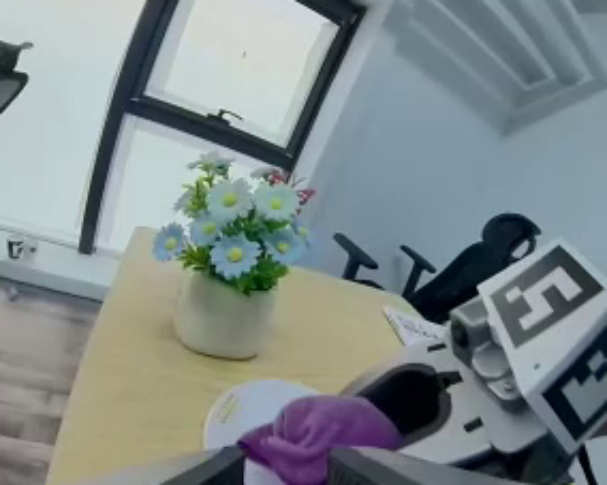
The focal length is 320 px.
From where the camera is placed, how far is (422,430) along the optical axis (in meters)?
0.158

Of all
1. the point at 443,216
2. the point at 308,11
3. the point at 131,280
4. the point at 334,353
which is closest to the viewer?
the point at 131,280

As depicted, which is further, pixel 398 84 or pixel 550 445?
pixel 398 84

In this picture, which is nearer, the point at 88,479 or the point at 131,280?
the point at 88,479

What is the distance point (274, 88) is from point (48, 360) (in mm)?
1592

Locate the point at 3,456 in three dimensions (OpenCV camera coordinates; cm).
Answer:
(-80.9, 54.6, 54.6)

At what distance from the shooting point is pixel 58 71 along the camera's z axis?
4.067ft

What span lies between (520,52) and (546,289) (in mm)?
2086

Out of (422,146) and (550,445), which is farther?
(422,146)

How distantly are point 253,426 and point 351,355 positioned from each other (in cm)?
20.7

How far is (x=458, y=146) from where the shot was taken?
1721 millimetres

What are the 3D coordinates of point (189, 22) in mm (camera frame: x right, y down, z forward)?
(-521, -1062, 1370)

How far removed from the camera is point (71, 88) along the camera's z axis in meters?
1.290

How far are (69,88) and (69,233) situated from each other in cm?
74.5

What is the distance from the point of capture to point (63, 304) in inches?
48.14

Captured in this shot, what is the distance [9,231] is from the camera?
1.358m

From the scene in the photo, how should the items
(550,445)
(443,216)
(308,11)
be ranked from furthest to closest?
(443,216)
(308,11)
(550,445)

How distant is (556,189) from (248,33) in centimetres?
169.8

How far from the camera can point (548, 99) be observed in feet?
5.190

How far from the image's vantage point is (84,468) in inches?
5.75

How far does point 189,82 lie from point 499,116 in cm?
171.1

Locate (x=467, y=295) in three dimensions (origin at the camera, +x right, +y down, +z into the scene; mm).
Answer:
(677, 206, 1252)

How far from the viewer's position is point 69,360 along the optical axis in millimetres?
977
